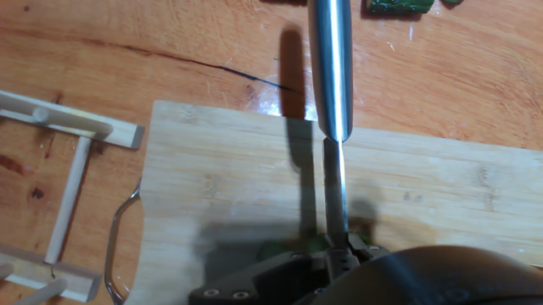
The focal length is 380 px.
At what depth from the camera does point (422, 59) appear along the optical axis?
339 millimetres

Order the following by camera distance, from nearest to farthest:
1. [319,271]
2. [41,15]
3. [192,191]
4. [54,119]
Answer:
1. [319,271]
2. [54,119]
3. [192,191]
4. [41,15]

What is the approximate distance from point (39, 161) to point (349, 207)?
25.8 centimetres

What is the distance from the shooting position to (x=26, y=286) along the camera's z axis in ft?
1.013

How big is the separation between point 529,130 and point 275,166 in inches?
8.97

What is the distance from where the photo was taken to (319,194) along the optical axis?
30.9cm

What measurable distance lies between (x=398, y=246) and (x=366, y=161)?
0.073 m

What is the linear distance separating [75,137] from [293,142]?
182 millimetres

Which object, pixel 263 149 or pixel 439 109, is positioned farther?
pixel 439 109

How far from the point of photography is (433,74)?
1.113ft

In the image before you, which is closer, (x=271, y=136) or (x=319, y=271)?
(x=319, y=271)

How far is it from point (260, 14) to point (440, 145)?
18.8cm

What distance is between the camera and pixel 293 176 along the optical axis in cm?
30.9

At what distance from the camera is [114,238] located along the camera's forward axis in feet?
1.040

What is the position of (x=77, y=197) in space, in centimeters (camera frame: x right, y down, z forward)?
(-16.5, 3.6, 31.9)

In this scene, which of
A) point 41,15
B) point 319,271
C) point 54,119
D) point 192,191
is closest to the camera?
point 319,271

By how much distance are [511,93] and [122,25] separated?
344 mm

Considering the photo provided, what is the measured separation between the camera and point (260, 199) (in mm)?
307

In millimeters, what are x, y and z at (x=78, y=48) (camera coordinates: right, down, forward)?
(-168, -90, 327)

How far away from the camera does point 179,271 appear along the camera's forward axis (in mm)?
301

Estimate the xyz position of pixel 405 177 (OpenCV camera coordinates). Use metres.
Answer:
(0.105, 0.019, 0.313)

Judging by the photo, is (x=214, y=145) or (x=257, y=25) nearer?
(x=214, y=145)

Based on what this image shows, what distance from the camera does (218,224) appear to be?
0.998 ft
